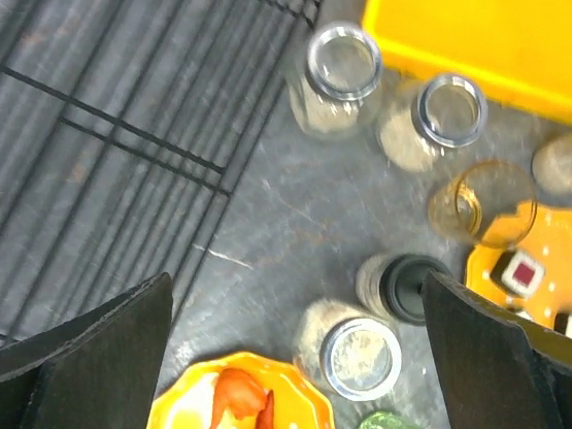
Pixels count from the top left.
<question>Which is nearest the camera out of pixel x=562, y=312 and pixel x=155, y=366?
(1) pixel x=155, y=366 (2) pixel x=562, y=312</question>
<answer>1</answer>
<question>how far is it pixel x=189, y=311 to pixel x=197, y=238
(1) 8 cm (2) 15 cm</question>
<answer>1</answer>
<question>Pixel x=126, y=267 is how far from the camera?
(1) 45 cm (2) 27 cm</question>
<answer>1</answer>
<question>How far away does pixel x=136, y=69 sit from the point where this was shot?
(1) 8 cm (2) 26 cm (3) 48 cm (4) 14 cm</question>
<answer>3</answer>
<question>does the camera sit more than 86 cm from pixel x=207, y=378
(1) Yes (2) No</question>
<answer>2</answer>
<question>Work out how far pixel x=197, y=238 is from the camera's viewpoint.
(1) 88 cm (2) 46 cm</question>
<answer>2</answer>
<question>Could you estimate how far pixel x=189, y=311 is from the camera?
(1) 15 cm (2) 26 cm (3) 46 cm (4) 8 cm</question>
<answer>3</answer>
